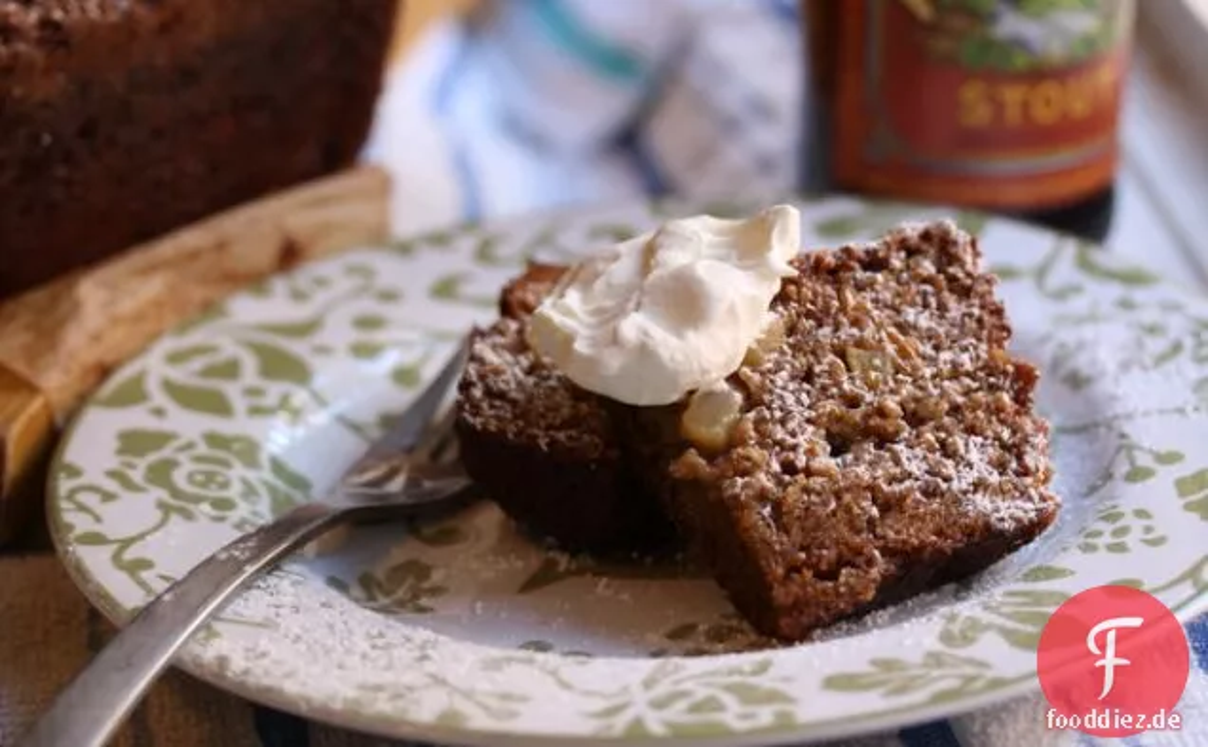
> i need the depth for the spot at x=181, y=145
a. 93 inches b. 192 inches c. 22 inches d. 45 inches
c.
> The cream topping swirl at x=667, y=306 from the spot at x=181, y=145, distance?
a. 4 inches b. 6 inches
b.
> please estimate depth for the cream topping swirl
a. 8 inches b. 35 inches c. 71 inches d. 17 inches
d.
> Camera-to-spot at x=758, y=244 range?
a. 18 inches b. 98 inches c. 55 inches d. 31 inches
a.
> Estimate the distance between the camera and the spot at x=618, y=440.
a. 18 inches b. 30 inches
a.
> What's the z-distance of the spot at x=511, y=609 from the camera?
a. 29 inches b. 17 inches c. 11 inches
b.
